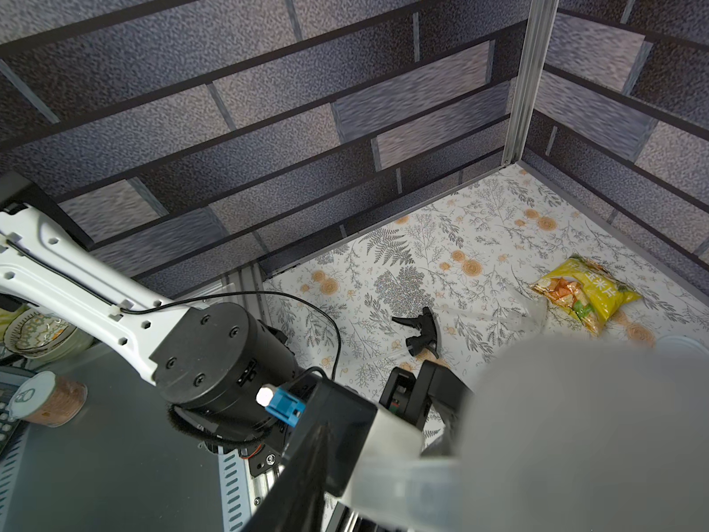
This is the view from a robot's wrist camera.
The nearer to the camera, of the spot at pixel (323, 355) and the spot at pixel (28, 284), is the spot at pixel (28, 284).
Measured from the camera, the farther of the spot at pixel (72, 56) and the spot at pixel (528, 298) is the spot at pixel (528, 298).
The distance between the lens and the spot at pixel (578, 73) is 22 inches.
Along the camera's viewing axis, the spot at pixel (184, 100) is 19 inches out.
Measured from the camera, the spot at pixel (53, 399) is 22 inches away.
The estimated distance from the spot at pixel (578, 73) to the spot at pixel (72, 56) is 32 inches.
